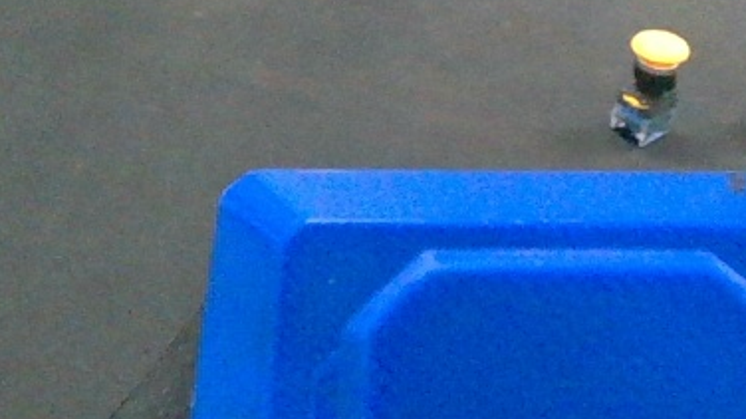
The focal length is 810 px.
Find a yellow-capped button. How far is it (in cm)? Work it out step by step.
Position in the image: (659, 50)
Opposite edges: (633, 51), (689, 51)
Apparent size = 689 - 633 = 56 px
Actual size ≈ 3.8 cm
Depth = focal length * actual size / apparent size = 810 * 3.8 / 56 = 55.0 cm
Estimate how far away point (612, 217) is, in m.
0.068
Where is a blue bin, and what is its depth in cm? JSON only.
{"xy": [663, 356], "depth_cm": 6.3}
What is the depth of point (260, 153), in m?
0.568
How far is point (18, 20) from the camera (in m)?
0.718
